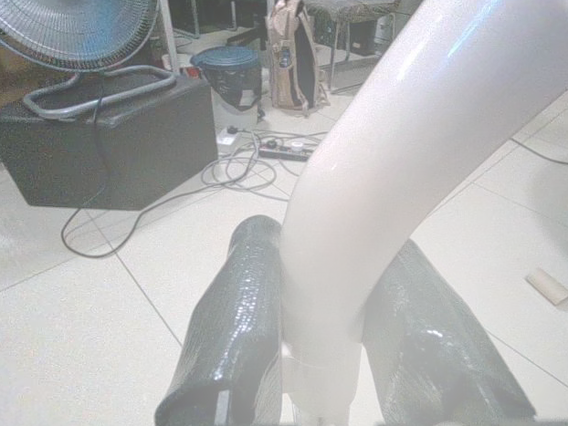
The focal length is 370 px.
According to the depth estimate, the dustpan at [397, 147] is 2.3 in from the camera.
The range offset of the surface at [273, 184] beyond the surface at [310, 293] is 43.2 in.
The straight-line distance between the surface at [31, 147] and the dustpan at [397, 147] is 44.9 in.
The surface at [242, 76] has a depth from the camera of 49.8 in.
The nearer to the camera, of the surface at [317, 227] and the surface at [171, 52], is the surface at [317, 227].
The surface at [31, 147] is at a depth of 37.8 in.
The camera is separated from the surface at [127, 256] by 37.2 in.
